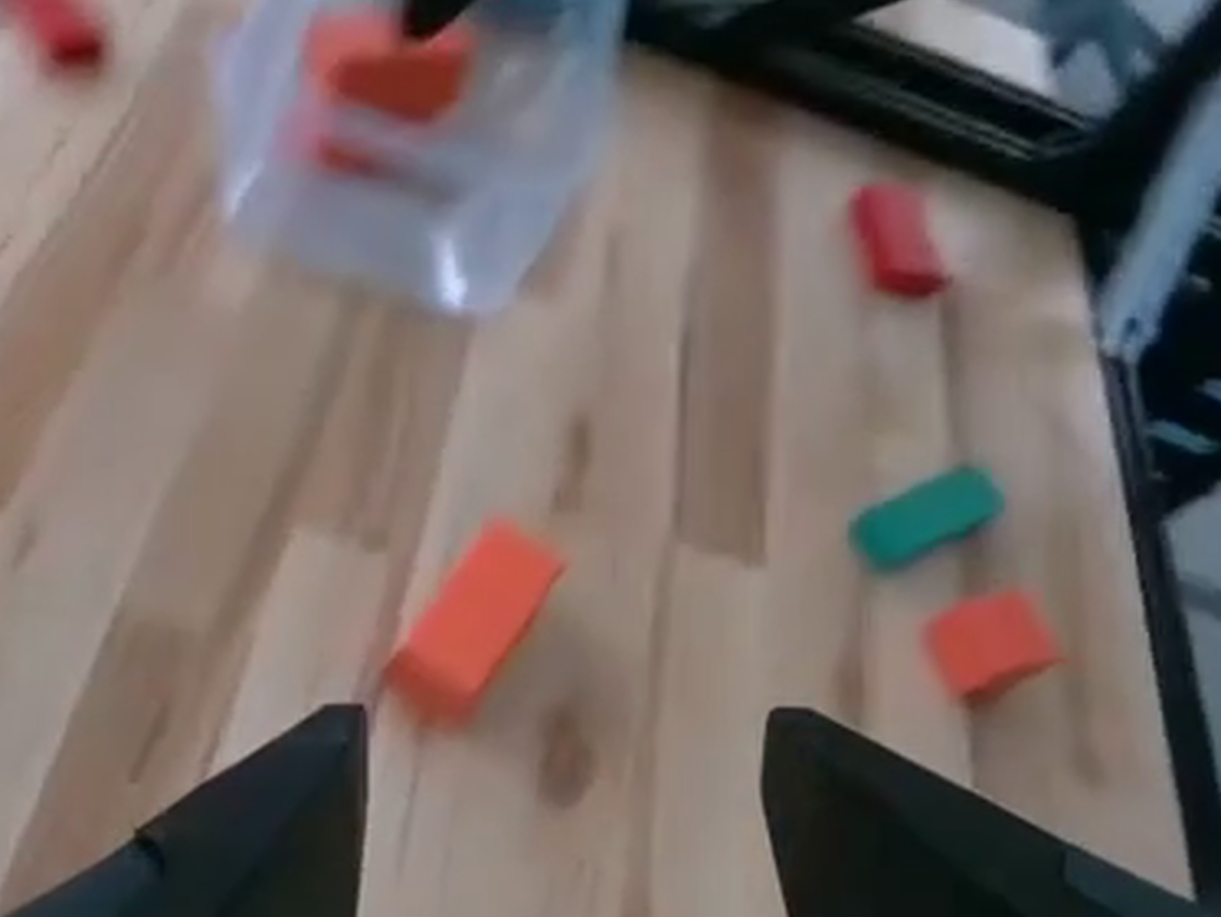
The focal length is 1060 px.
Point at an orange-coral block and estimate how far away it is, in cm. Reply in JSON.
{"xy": [479, 617], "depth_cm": 33.4}
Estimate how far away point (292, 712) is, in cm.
33.3
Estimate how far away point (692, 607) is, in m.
0.394
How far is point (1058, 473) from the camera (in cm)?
48.8
